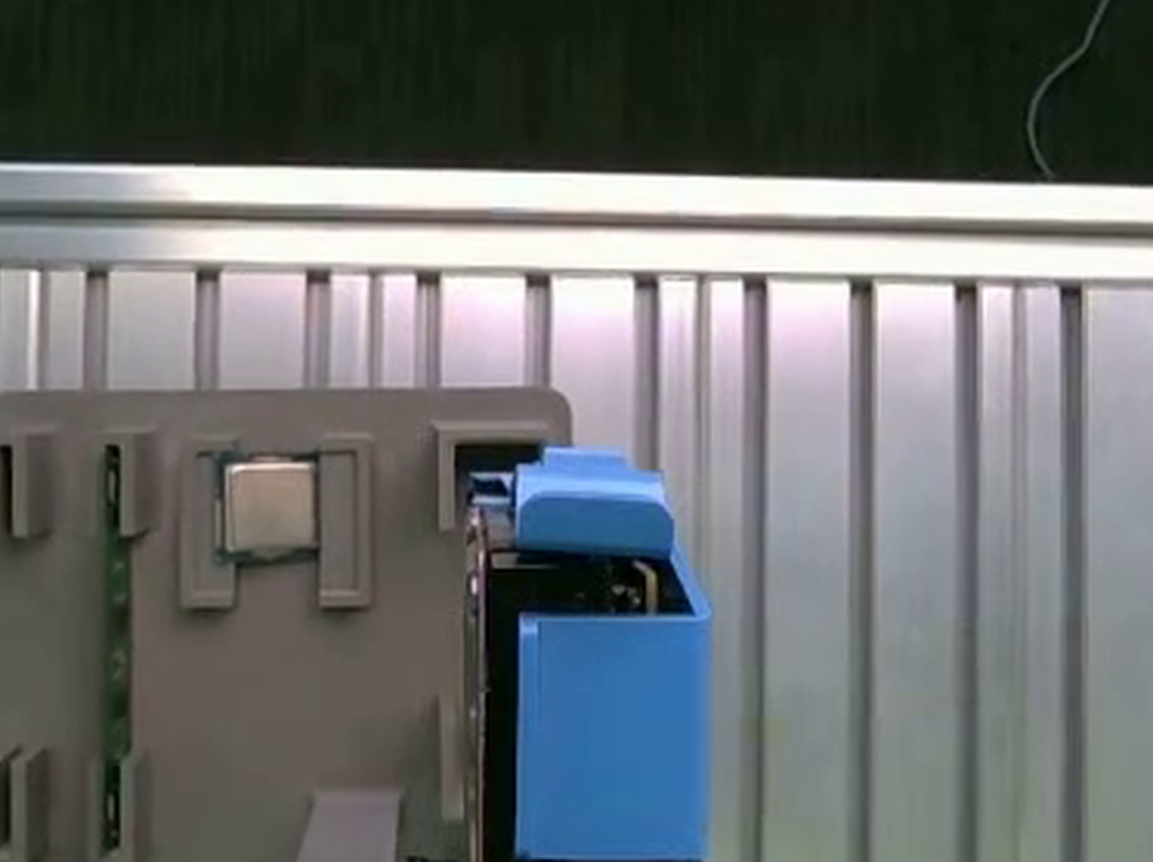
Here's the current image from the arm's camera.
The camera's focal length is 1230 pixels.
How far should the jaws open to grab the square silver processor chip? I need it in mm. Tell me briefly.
32 mm, roughly.
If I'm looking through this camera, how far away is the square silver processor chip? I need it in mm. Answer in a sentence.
The camera is 421 mm from the square silver processor chip.
